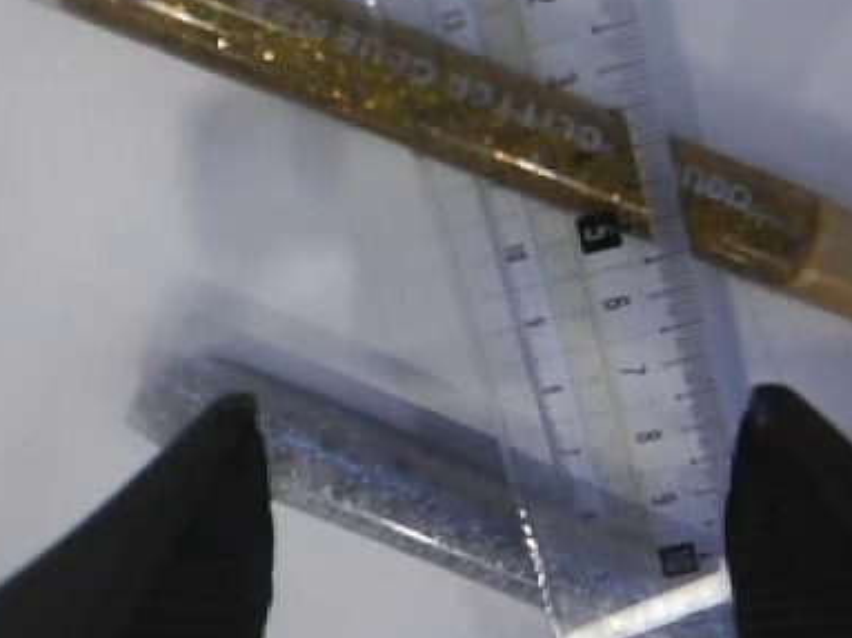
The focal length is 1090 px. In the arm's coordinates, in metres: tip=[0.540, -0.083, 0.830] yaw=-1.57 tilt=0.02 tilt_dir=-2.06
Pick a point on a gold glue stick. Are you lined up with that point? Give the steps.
Gold glue stick: pixel (461, 125)
Going straight down, the gripper lands at: (488, 268)
Offset right in the image ≈ -0.004 m
Offset up in the image ≈ 0.024 m
Image right, in the arm's axes = (cos(yaw), sin(yaw)) = (cos(-1.57), sin(-1.57)) = (0.001, -1.000)
Image up, in the arm's axes = (-sin(yaw), cos(yaw)) = (1.000, 0.001)
Move = offset right × image right + offset up × image up = -0.004 × (0.001, -1.000) + 0.024 × (1.000, 0.001) = (0.024, 0.004) m
Target = tip + move = (0.540, -0.083) + (0.024, 0.004) = (0.564, -0.079) m
Distance to move = √(0.024² + 0.004²) = 0.024 m
Lined up (within 0.02 m)? 0.024 ≥ 0.02, so no
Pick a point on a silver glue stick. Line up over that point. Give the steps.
Silver glue stick: pixel (394, 479)
Going straight down, the gripper lands at: (488, 268)
Offset right in the image ≈ -0.014 m
Offset up in the image ≈ -0.028 m
Image right, in the arm's axes = (cos(yaw), sin(yaw)) = (cos(-1.57), sin(-1.57)) = (0.001, -1.000)
Image up, in the arm's axes = (-sin(yaw), cos(yaw)) = (1.000, 0.001)
Move = offset right × image right + offset up × image up = -0.014 × (0.001, -1.000) + (-0.028) × (1.000, 0.001) = (-0.028, 0.014) m
Target = tip + move = (0.540, -0.083) + (-0.028, 0.014) = (0.512, -0.069) m
Distance to move = √((-0.028)² + 0.014²) = 0.031 m
Lined up to begin with (within 0.02 m)? 0.031 ≥ 0.02, so no
